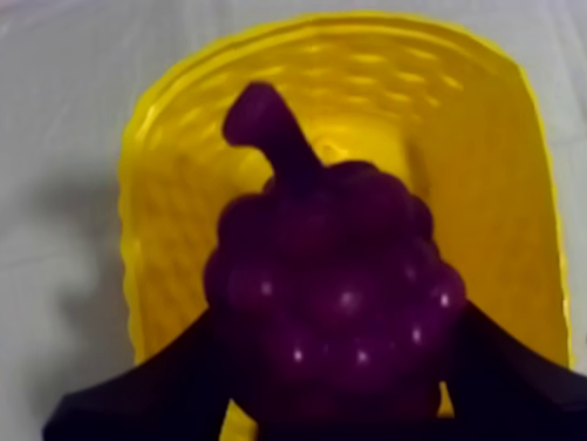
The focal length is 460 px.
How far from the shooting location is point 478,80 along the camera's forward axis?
0.677ft

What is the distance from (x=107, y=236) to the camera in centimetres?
31.2

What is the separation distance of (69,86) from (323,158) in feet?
0.719

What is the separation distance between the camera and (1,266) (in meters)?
0.321

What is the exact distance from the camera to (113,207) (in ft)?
1.030

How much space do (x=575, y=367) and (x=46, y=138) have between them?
445 mm

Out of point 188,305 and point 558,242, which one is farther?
point 188,305

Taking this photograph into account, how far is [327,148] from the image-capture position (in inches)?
11.71

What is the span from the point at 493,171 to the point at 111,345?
27.8 cm

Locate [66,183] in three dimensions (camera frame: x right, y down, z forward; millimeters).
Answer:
(-177, -29, 320)

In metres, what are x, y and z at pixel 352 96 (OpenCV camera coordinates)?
(0.035, -0.076, 0.271)

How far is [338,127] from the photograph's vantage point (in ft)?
0.971

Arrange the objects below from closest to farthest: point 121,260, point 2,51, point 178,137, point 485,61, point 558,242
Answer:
point 558,242, point 485,61, point 178,137, point 121,260, point 2,51

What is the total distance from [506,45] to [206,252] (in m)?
0.262

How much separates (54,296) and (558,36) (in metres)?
0.443

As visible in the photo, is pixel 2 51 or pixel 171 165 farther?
pixel 2 51

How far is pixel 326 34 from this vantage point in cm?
20.7

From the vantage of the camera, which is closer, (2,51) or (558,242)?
(558,242)

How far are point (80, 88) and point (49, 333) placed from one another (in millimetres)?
195

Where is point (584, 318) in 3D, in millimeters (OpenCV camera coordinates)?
(208, 71, 272)

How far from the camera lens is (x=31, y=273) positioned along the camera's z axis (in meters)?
0.317

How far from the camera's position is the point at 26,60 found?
1.108 ft

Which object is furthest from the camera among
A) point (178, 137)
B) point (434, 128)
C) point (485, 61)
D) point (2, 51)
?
point (2, 51)
